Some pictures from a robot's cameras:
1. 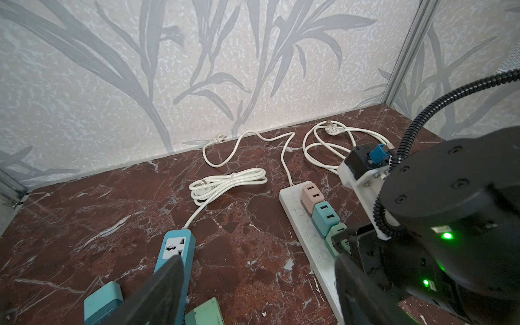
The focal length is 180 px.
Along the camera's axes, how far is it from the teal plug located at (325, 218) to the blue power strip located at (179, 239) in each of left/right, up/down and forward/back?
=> 25.1 centimeters to the left, 4.6 centimeters down, 3.3 centimeters forward
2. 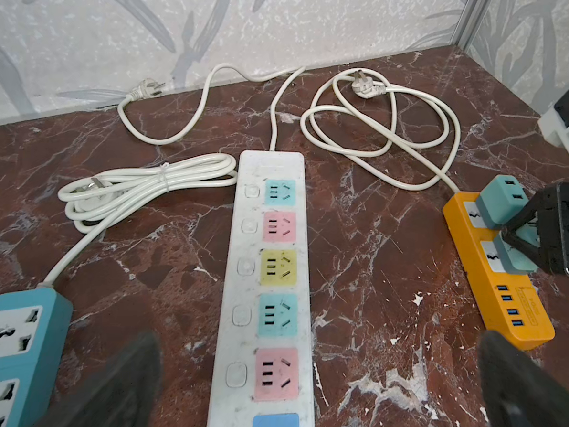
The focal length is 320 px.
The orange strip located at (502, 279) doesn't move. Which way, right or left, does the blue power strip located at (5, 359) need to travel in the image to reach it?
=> Right
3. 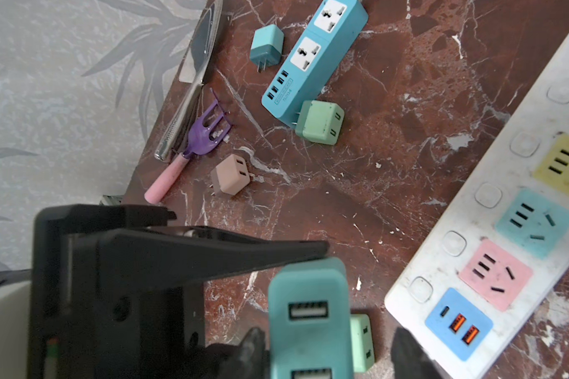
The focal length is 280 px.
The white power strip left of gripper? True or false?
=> False
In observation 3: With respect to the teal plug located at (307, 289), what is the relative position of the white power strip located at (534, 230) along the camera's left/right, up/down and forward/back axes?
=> 14.8 centimeters to the right, 0.0 centimeters up, 10.2 centimeters forward
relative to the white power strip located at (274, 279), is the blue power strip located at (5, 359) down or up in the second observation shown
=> Down
